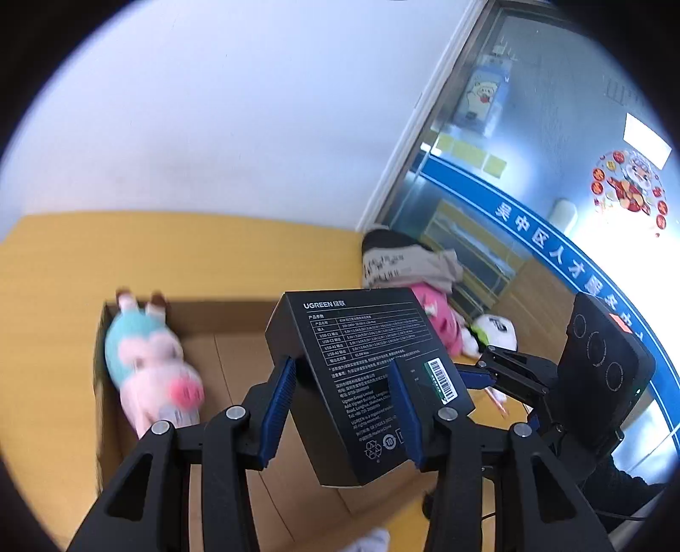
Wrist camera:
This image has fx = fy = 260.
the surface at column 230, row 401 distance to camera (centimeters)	30.7
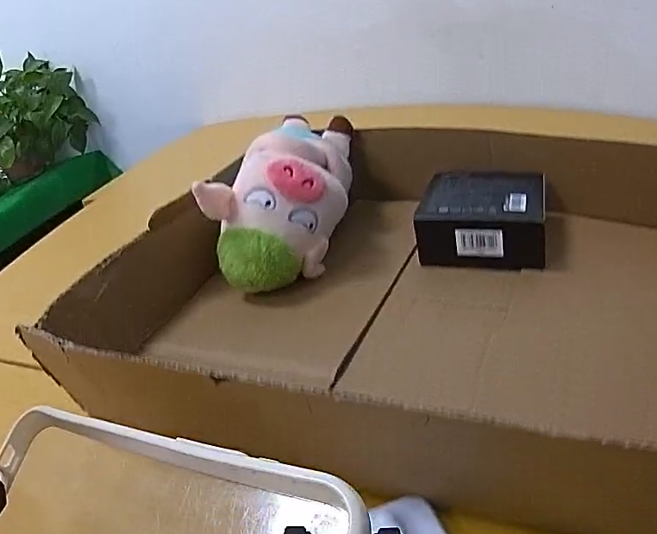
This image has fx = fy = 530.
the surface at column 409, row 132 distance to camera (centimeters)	49.0
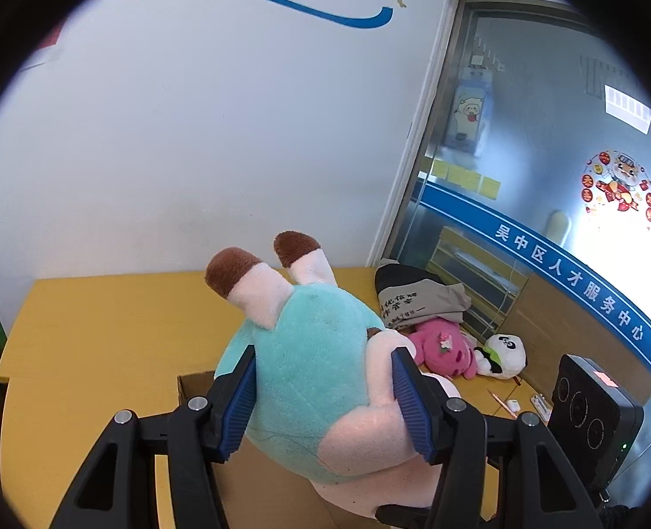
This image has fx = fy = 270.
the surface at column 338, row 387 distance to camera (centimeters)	9.5
